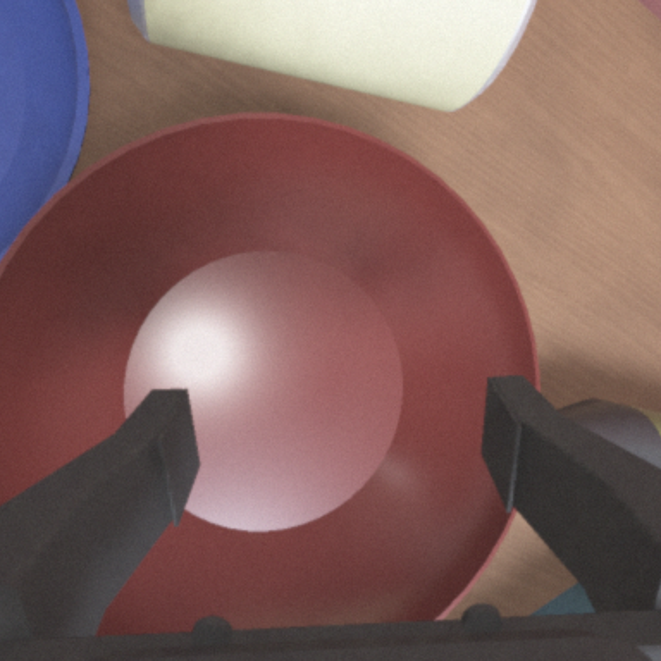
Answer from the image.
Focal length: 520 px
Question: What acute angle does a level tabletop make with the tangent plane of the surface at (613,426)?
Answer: 49 deg

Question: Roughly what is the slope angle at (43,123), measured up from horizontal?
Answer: 23 deg

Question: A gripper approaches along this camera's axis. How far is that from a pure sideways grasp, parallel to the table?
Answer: 74 deg

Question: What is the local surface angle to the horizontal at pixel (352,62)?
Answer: 83 deg

